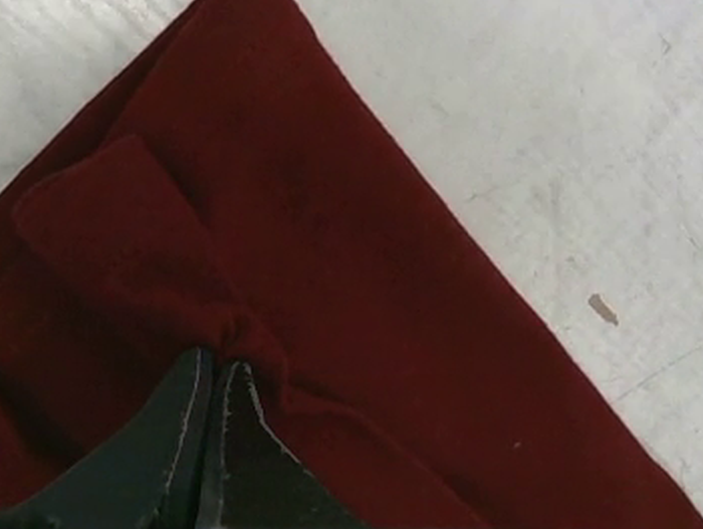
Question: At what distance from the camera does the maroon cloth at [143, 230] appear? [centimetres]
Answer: 17.2 centimetres.

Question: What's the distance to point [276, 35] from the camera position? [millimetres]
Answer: 178 millimetres.

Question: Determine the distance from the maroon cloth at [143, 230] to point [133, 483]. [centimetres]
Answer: 9.7 centimetres.

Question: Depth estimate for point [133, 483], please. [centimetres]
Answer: 8.3 centimetres.

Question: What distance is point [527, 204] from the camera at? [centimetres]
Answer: 21.0 centimetres.

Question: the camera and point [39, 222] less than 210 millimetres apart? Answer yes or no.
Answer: Yes.

